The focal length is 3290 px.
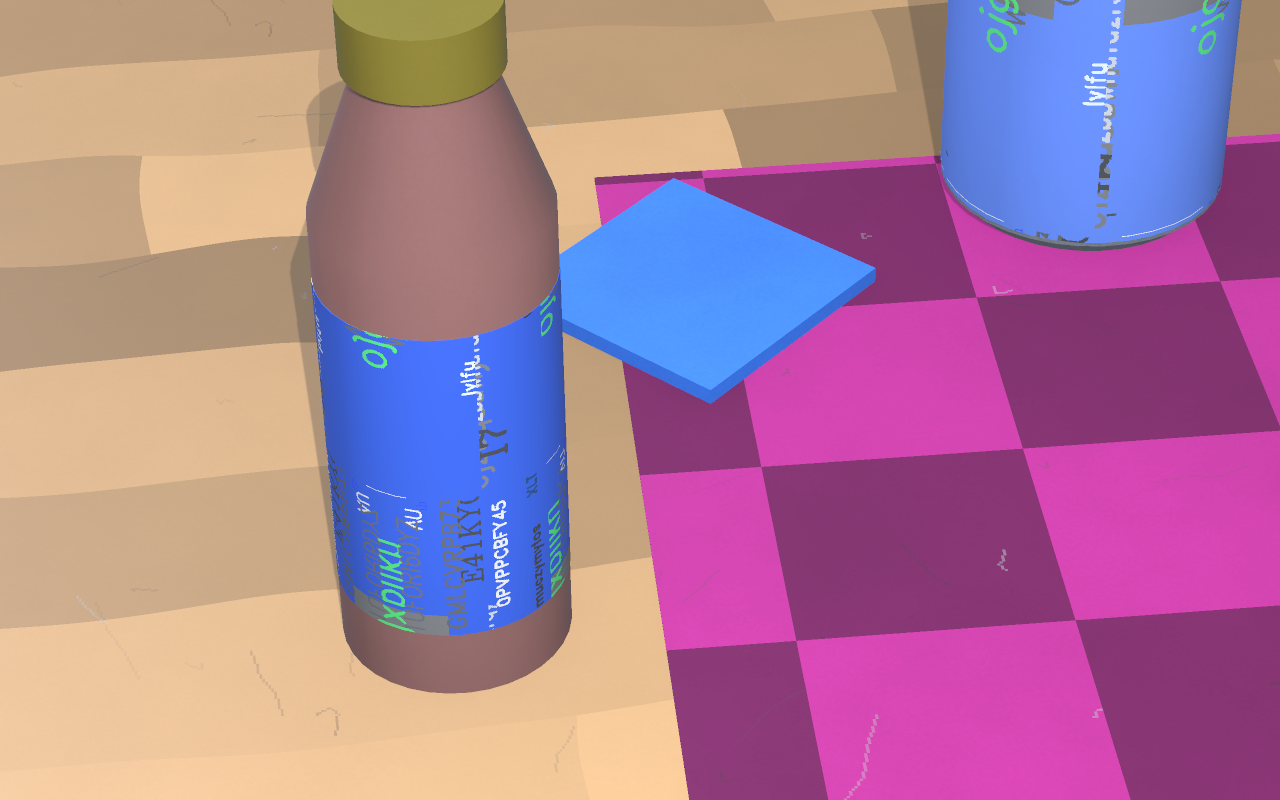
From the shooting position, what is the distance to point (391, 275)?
58.0cm

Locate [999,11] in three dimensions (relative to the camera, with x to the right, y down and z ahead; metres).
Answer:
(0.079, -0.086, 0.724)

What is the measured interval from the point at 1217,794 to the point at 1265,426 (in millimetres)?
115

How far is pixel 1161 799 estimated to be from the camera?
0.611 m

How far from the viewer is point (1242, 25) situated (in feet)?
2.741

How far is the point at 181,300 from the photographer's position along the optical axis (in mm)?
745

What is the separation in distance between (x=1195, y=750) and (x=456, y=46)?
0.196 metres

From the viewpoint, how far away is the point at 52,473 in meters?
0.695

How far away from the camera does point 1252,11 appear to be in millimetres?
841

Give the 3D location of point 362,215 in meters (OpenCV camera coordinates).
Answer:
(-0.049, -0.032, 0.579)

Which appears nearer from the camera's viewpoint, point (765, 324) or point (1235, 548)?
point (1235, 548)

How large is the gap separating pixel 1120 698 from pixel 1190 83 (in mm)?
163

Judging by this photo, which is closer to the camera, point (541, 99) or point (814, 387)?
point (814, 387)

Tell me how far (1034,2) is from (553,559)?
0.581ft

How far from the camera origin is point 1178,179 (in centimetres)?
74.5

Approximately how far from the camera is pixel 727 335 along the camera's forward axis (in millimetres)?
724

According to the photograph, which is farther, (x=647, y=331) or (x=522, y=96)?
(x=522, y=96)

